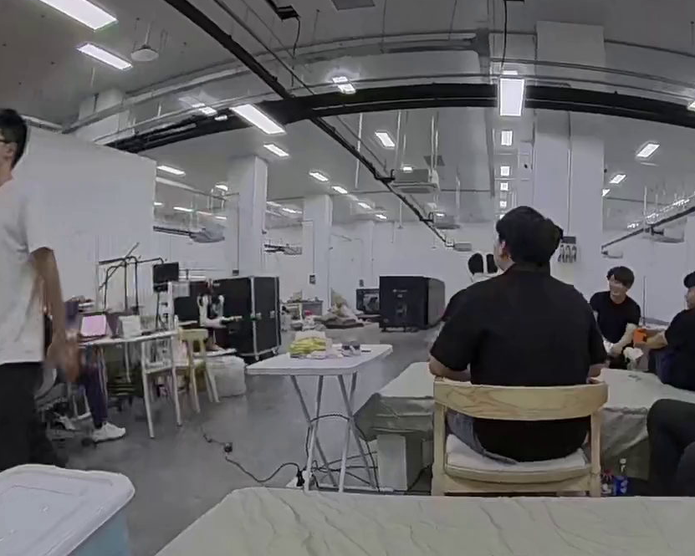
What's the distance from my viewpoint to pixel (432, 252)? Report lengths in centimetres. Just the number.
803.3
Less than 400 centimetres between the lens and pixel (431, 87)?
no
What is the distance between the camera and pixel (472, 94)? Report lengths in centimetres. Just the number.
601.5
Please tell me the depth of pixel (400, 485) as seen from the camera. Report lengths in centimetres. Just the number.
209.6
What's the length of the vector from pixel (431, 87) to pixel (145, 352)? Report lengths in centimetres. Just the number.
477.7
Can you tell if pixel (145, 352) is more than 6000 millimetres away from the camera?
no
